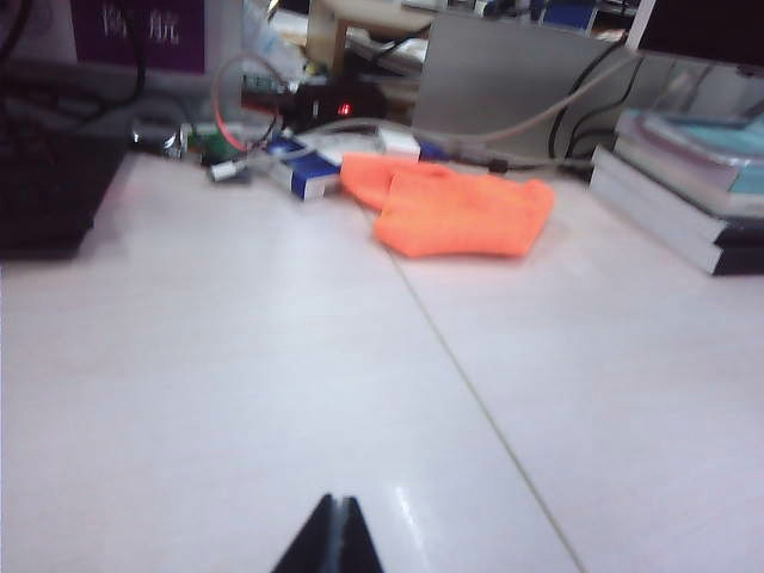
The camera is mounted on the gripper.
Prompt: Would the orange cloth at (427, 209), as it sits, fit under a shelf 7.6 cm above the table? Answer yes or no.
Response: Yes

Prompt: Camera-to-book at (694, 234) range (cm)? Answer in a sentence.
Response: It's about 55.5 cm away.

